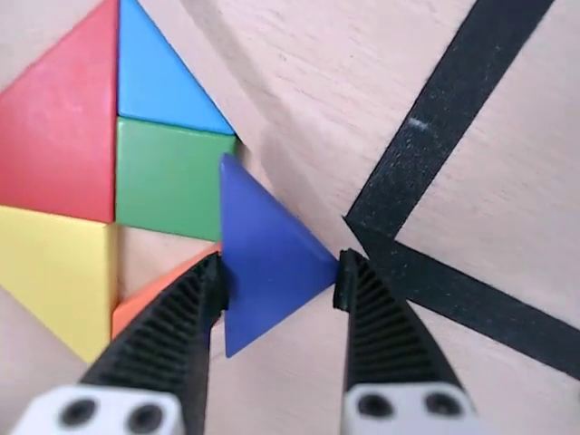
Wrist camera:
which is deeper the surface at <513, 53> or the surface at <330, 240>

the surface at <330, 240>

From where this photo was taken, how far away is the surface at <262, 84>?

12.4 cm

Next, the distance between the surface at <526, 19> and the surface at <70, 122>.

13.3 cm

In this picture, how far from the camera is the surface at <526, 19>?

11.4 cm

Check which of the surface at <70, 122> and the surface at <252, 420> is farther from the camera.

the surface at <252, 420>

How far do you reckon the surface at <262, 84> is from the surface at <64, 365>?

13.7 cm

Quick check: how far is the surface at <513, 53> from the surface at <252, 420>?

16.6 cm

